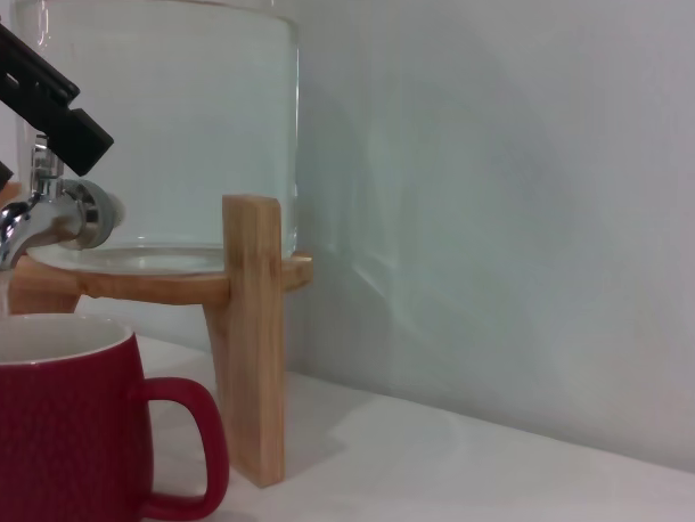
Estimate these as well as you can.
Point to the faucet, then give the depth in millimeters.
[45, 212], 311 millimetres
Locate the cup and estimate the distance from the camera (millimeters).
[57, 434], 258 millimetres
